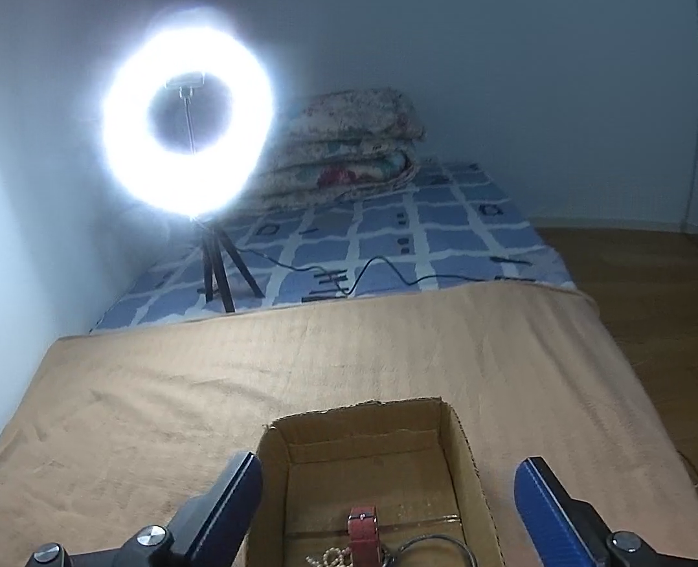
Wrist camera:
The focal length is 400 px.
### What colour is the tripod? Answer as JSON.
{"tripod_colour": "black"}

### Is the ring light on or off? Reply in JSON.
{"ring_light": "on"}

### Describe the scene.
A cardboard box holding a few small accessories sits between two gripper fingers on a bed with a plain cloth over its near end. Behind it, a lit ring light stands on a tripod beside a pile of bedding. The walls are pale and the floor on the right looks wooden.

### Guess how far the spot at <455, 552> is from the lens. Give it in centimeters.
25.0

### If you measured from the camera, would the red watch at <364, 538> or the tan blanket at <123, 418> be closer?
red watch

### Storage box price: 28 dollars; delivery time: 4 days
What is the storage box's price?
The storage box costs 28 dollars.

